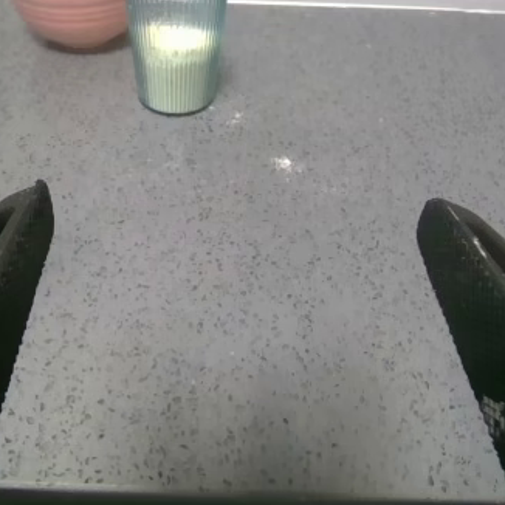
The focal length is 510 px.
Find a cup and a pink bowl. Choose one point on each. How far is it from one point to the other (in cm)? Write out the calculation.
Cup: at (168, 0), depth ≈ 36.9 cm
Pink bowl: at (89, 16), depth ≈ 47.2 cm
Offset in the image plane ≈ 8.6 cm
Depth offset = 47.2 - 36.9 = 10.3 cm
Straight-line distance = sqrt(offset in the image plane^2 + depth offset^2) = sqrt(8.6^2 + 10.3^2) = 13.4 cm
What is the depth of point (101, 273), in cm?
33.0
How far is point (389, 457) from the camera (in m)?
0.253
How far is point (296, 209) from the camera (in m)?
0.375
